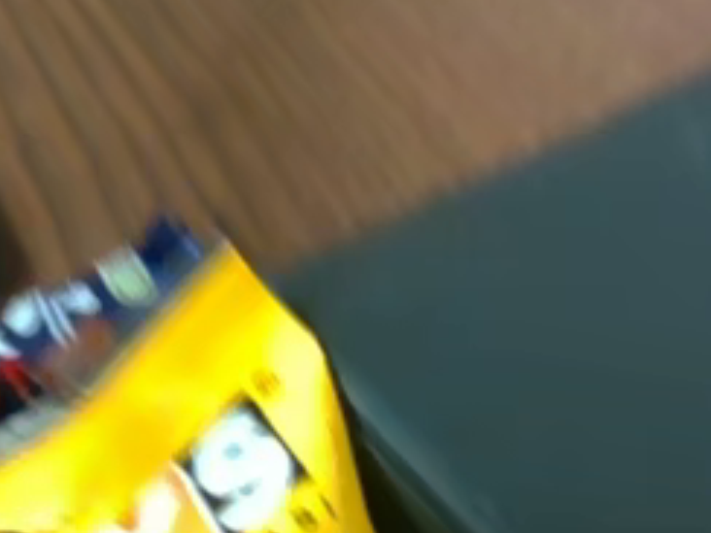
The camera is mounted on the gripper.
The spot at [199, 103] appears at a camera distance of 26.9cm.
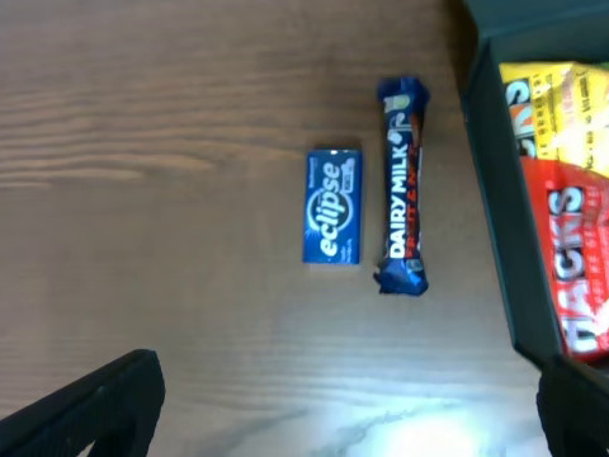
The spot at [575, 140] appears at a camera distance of 21.3cm.
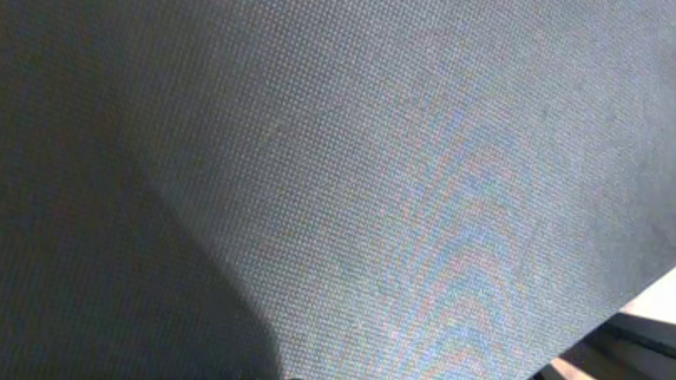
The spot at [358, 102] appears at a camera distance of 10.3cm.
